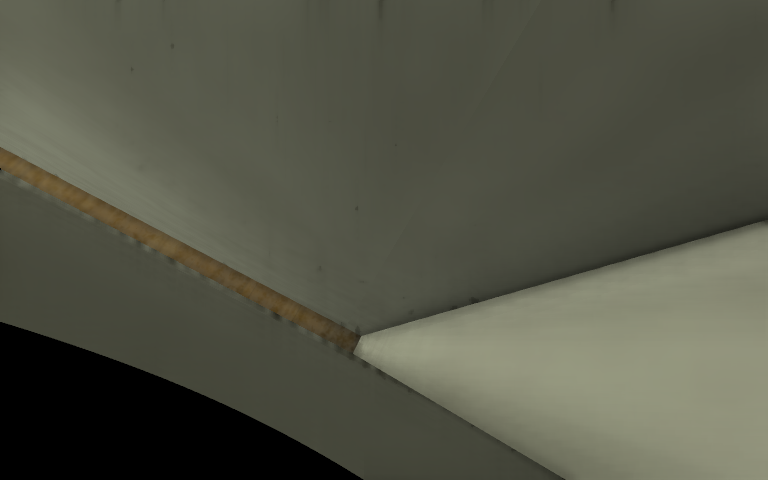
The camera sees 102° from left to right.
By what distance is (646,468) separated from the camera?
3.94 inches

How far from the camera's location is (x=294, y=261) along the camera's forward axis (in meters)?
0.595

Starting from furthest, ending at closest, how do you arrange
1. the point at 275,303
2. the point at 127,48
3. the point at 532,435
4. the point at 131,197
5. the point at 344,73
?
1. the point at 275,303
2. the point at 131,197
3. the point at 127,48
4. the point at 532,435
5. the point at 344,73

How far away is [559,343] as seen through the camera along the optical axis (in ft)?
0.551

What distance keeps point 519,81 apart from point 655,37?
0.033 m

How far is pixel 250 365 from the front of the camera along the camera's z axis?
29 millimetres

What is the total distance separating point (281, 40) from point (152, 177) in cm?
51.0

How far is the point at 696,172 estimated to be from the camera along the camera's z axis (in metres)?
0.099

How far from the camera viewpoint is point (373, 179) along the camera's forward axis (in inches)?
7.68

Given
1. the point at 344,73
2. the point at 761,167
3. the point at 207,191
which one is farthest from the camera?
the point at 207,191

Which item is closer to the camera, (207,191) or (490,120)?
(490,120)

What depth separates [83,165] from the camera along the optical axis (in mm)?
788

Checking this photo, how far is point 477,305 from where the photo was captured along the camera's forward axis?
1.011 ft

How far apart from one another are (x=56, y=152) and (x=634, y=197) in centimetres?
118.3

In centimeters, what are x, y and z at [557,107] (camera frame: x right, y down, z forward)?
(5.6, -4.3, 10.2)

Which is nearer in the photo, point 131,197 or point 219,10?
point 219,10

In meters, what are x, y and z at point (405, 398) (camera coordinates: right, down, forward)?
(0.007, 0.053, 0.105)

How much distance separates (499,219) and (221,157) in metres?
0.247

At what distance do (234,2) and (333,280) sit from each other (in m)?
0.487

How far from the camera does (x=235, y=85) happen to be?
0.175 meters

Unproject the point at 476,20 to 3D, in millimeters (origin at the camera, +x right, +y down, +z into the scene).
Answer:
(27, -63, 90)

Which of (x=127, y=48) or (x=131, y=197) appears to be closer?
(x=127, y=48)

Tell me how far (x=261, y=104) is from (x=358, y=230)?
0.136 m
